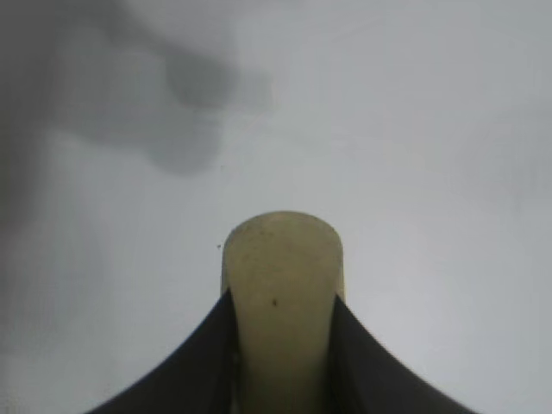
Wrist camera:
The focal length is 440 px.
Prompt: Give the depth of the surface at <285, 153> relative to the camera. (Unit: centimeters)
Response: I'd say 29.5 centimeters.

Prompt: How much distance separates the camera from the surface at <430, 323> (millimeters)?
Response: I'd say 303 millimeters.

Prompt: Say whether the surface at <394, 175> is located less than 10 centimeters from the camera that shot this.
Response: No

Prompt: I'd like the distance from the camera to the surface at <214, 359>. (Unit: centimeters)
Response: Roughly 7.9 centimeters from the viewpoint.

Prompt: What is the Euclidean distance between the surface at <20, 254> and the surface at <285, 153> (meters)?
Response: Somewhere around 0.186 meters.

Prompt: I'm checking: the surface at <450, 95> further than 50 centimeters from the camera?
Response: No

